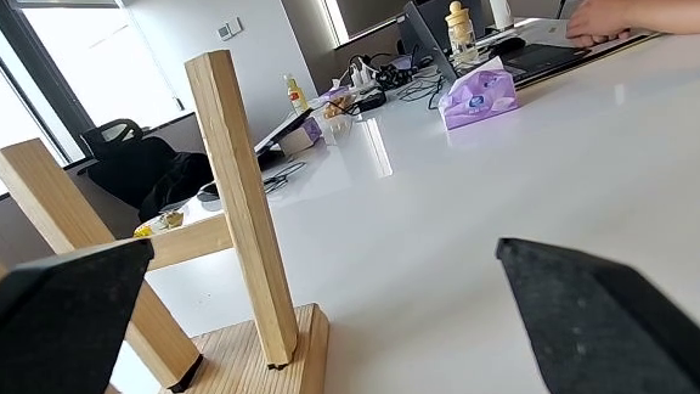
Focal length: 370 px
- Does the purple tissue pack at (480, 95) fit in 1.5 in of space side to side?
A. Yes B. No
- B. No
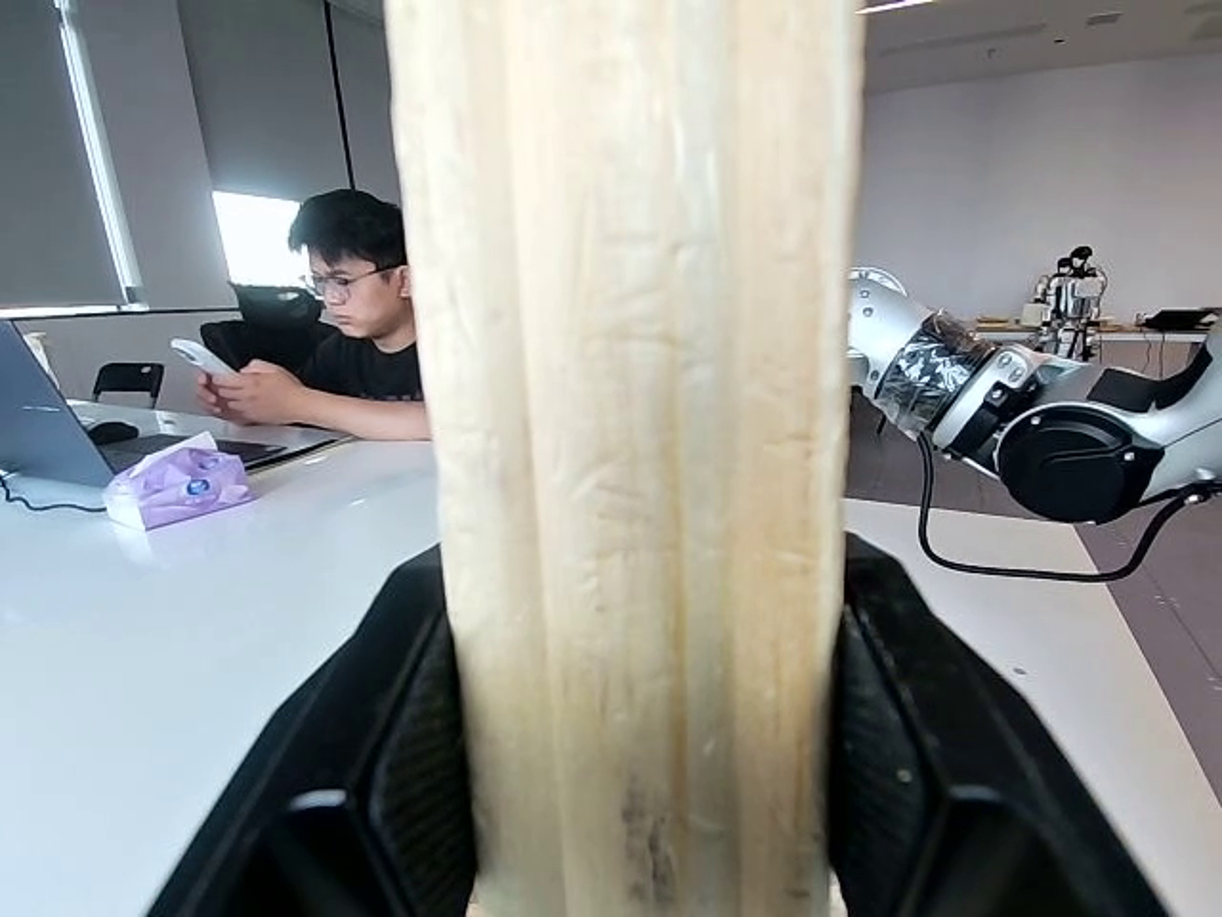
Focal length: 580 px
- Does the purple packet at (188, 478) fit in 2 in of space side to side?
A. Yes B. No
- B. No
